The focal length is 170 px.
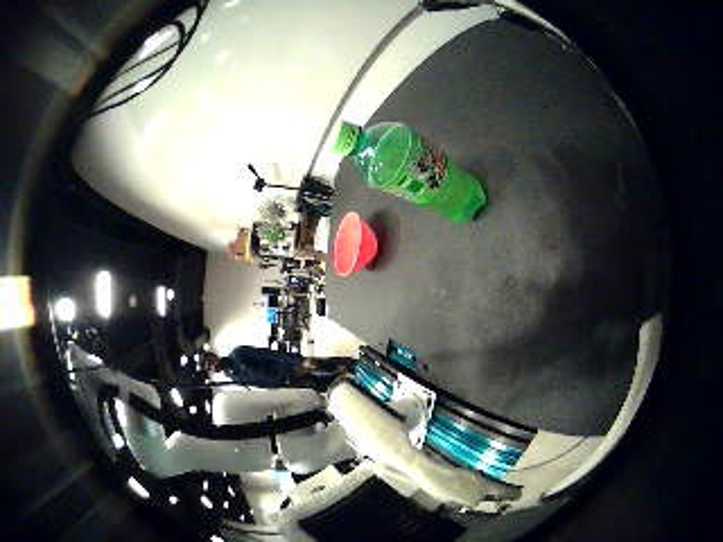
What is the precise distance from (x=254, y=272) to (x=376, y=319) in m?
5.852

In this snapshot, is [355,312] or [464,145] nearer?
[464,145]

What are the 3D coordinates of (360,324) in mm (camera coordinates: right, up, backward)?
(-1, -176, -515)

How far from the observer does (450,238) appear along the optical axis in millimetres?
269

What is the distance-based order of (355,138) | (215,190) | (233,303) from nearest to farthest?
(355,138) < (215,190) < (233,303)

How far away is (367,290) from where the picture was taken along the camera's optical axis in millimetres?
504

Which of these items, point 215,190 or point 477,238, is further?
point 215,190

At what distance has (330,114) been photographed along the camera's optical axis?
2.101ft

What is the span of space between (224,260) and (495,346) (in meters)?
6.485

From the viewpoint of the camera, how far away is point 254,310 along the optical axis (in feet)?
16.357

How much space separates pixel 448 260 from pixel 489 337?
0.445 ft

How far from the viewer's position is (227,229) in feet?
7.840

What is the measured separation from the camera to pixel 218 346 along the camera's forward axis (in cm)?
431.5

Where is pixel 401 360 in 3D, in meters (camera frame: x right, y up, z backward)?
(0.091, -0.211, -0.356)

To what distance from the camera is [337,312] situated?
0.689m

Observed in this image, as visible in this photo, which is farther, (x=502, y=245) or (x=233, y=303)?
(x=233, y=303)

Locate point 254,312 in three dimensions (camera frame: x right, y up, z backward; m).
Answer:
(-3.470, -1.495, -4.980)

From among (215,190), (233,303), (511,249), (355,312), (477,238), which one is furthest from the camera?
(233,303)

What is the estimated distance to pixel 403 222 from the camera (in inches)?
15.28

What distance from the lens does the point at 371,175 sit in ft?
0.518

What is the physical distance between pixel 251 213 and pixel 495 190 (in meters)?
2.322

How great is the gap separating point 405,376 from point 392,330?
0.160 metres

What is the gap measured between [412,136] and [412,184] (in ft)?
0.152
